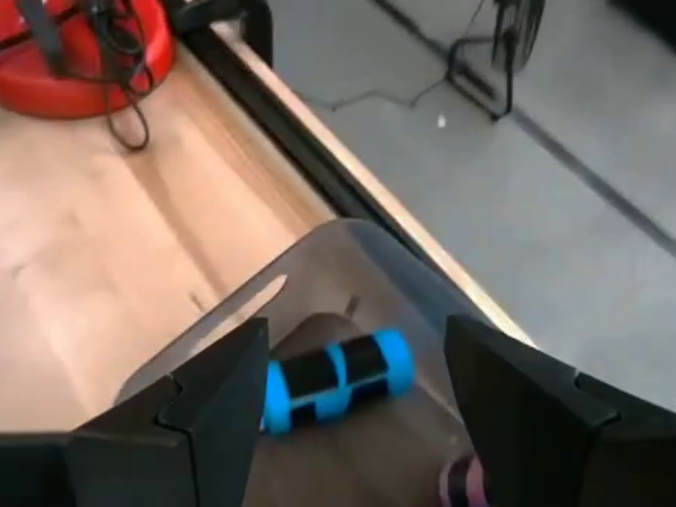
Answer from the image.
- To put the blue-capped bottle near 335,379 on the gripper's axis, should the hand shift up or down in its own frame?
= down
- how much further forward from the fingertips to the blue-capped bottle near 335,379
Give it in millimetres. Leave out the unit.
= 86
